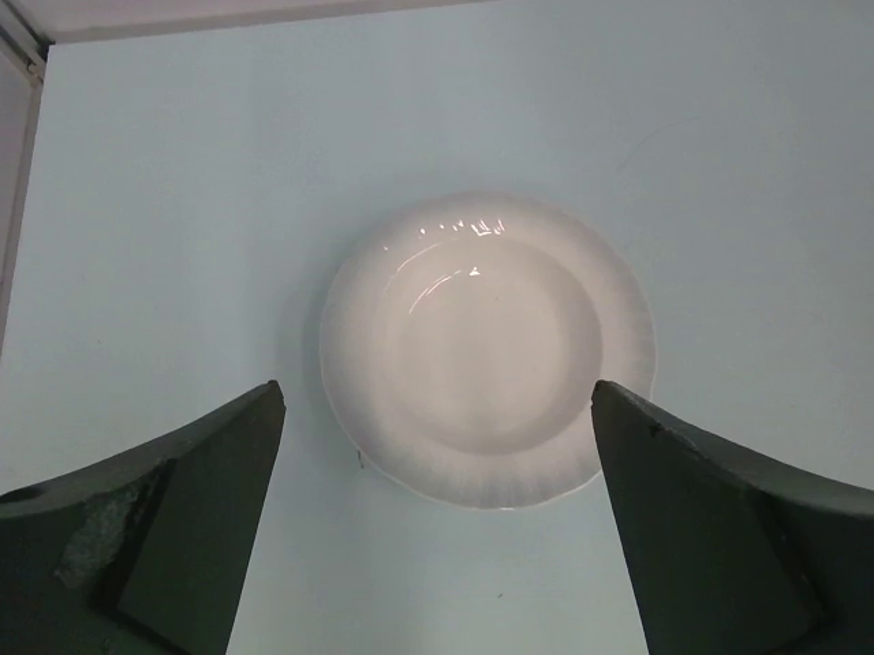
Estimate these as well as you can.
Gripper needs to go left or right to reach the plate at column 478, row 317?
right
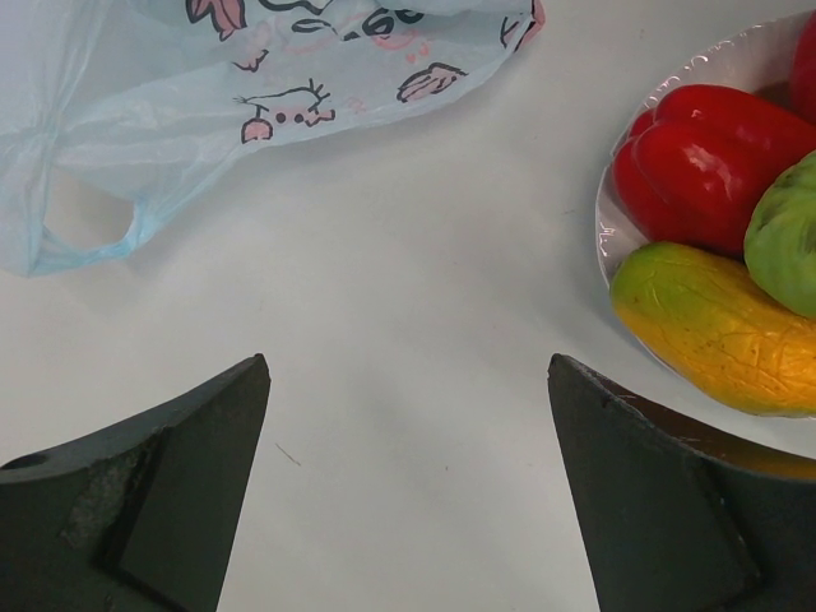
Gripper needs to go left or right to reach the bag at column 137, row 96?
left
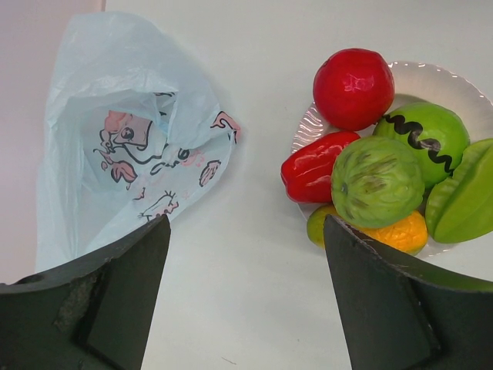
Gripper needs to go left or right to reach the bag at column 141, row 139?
left
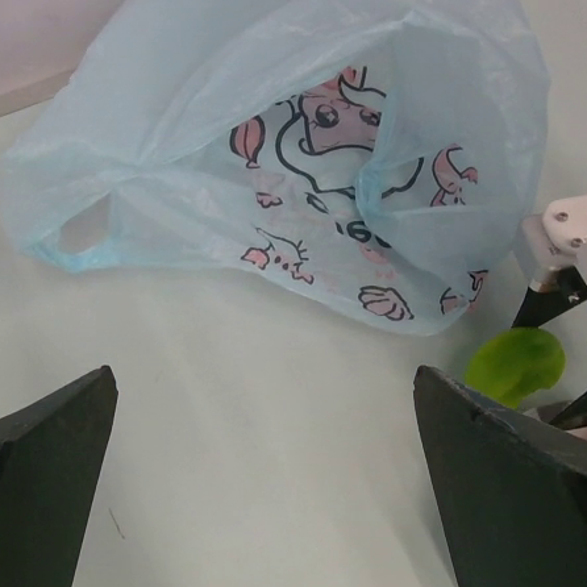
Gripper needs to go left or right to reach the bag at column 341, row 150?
right
